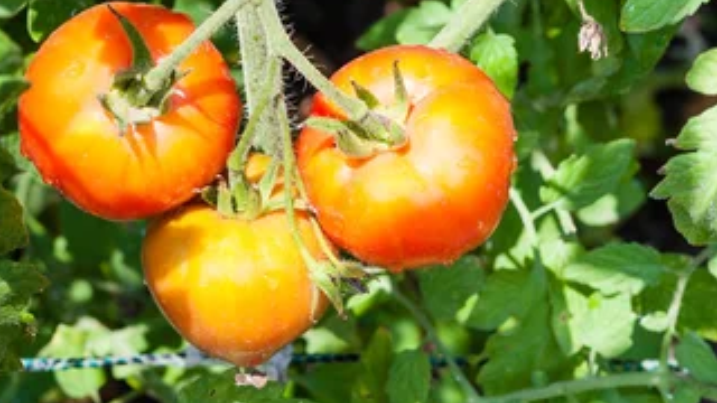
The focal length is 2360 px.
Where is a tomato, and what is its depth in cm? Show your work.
Position in the image: (417, 171)
Edge pixels: (361, 258), (469, 63)
Apparent span = √((469 - 361)² + (258 - 63)²) = 223 px
Actual span ≈ 6.8 cm
Depth = focal length × actual span / apparent span = 2360 × 6.8 / 223 = 72.0 cm
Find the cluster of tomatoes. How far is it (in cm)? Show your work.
Position in the image: (263, 240)
Edge pixels: (21, 133), (505, 204)
Apparent span = √((505 - 21)² + (204 - 133)²) = 489 px
Actual span ≈ 15.2 cm
Depth = focal length × actual span / apparent span = 2360 × 15.2 / 489 = 73.4 cm
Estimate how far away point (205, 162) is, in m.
0.74
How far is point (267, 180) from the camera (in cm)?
74.7
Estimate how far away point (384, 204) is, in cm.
71.8
